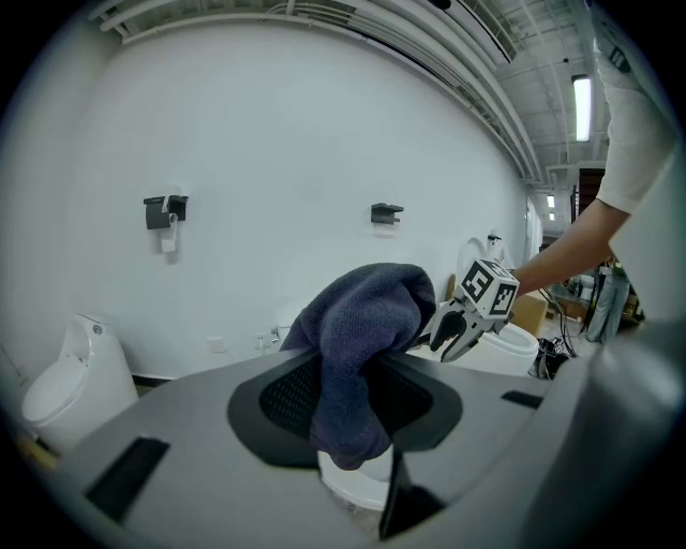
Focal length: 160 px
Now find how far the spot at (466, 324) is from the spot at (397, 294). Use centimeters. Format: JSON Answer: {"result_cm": 24.2}
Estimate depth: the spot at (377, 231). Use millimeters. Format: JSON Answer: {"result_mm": 933}
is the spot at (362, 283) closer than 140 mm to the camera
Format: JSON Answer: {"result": true}
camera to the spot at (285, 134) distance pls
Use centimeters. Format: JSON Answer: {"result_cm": 62.9}
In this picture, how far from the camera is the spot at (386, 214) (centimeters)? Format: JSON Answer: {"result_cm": 92.4}
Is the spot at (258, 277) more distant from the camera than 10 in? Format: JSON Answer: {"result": true}
